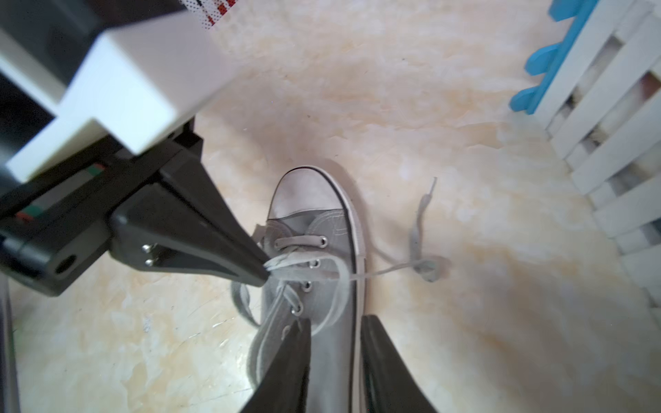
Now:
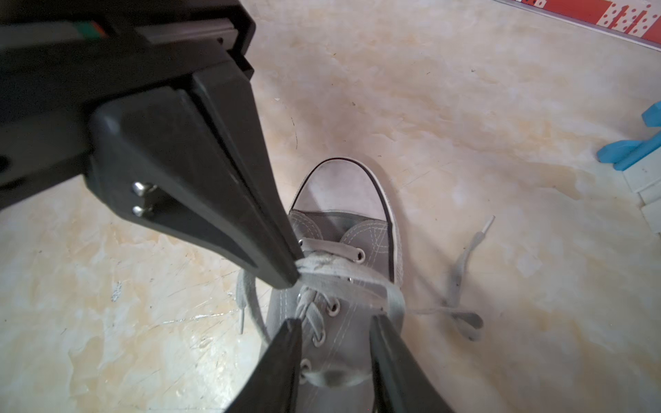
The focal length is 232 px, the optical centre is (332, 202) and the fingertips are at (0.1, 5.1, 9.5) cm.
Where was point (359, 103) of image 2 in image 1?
[313, 114]
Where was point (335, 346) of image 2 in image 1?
[313, 312]
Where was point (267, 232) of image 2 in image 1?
[236, 251]
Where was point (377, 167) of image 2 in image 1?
[334, 165]
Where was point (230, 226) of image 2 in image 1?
[210, 254]
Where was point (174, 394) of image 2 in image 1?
[208, 388]
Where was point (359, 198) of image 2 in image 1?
[316, 197]
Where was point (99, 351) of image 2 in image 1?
[144, 373]
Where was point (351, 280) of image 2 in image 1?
[309, 265]
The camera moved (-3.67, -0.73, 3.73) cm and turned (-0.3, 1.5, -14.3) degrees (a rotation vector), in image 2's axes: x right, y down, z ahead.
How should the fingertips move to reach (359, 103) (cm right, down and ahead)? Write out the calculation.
Same point in image 1: (313, 114)
Lens distortion: small
With the camera's turn undone = (313, 114) rotated by (0.3, -1.5, 14.3) degrees = (329, 110)
Disparity in x = 329 − 359 = -30 px
Pixels from centre = 329 − 332 = -3 px
Depth = (focal length × move right − pixels from centre × move ahead) ÷ disparity = (232 × (-3.67) − (-3) × 3.73) ÷ (-30) = (-851.44 − (-11.19)) ÷ (-30) = -840.25 ÷ (-30) = 28.0 cm
Right of the camera ≈ 3.2 cm
Down from the camera ≈ -11.2 cm
Offset = (right, down, depth) − fingertips = (3.2, -11.2, 28.0) − (0.1, 5.1, 9.5) = (3.1, -16.3, 18.5) cm
Between the fingers? no
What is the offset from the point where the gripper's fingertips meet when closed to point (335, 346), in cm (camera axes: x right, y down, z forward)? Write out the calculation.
Same point in image 1: (313, 312)
Lens distortion: small
With the camera's turn undone = (313, 312) rotated by (0.3, -1.5, 14.3) degrees = (280, 302)
Disparity in x = 280 − 335 = -55 px
Pixels from centre = 280 − 332 = -52 px
Depth = (focal length × move right − pixels from centre × move ahead) ÷ disparity = (232 × (-3.67) − (-52) × 3.73) ÷ (-55) = (-851.44 − (-193.96)) ÷ (-55) = -657.48 ÷ (-55) = 12.0 cm
Right of the camera ≈ 0.2 cm
Down from the camera ≈ 7.0 cm
Offset = (right, down, depth) − fingertips = (0.2, 7.0, 12.0) − (0.1, 5.1, 9.5) = (0.1, 1.9, 2.5) cm
Between the fingers? no
